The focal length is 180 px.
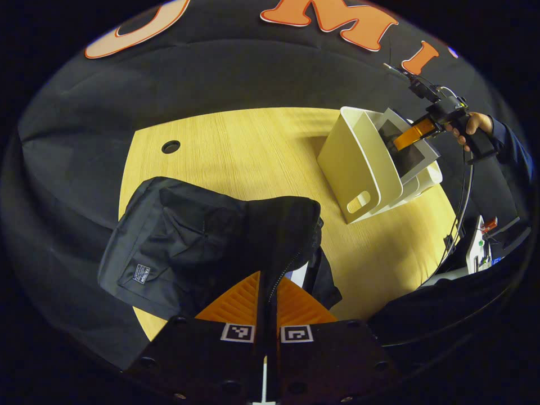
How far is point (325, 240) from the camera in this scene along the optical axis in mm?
386

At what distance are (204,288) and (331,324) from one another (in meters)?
0.264

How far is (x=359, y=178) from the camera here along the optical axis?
1.123 feet

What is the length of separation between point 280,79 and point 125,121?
52.1 cm

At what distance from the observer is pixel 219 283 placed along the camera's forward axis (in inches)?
10.68

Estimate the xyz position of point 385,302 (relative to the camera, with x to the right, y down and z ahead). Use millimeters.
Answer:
(302, 289, 324)

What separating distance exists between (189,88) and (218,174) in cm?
31.4

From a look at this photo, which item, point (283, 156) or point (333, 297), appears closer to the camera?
point (333, 297)

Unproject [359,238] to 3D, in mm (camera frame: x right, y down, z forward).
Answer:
(221, 100, 399)

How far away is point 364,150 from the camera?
15.60 inches

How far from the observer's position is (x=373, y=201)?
316 mm

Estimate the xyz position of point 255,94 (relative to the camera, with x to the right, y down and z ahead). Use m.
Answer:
(-0.045, -0.395, 0.481)

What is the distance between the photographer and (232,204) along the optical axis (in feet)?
1.094

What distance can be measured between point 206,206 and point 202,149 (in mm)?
235

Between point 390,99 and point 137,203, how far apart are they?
3.095 feet

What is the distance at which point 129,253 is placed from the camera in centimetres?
24.3

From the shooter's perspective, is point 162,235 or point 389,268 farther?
point 389,268

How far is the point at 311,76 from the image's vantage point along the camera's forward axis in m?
0.434

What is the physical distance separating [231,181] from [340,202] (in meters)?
0.274

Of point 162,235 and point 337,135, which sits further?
point 337,135

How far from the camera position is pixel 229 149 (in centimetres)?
46.8

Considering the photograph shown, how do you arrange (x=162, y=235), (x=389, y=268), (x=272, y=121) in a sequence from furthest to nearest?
(x=272, y=121) > (x=389, y=268) > (x=162, y=235)

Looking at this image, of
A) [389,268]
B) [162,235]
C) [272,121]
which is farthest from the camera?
[272,121]
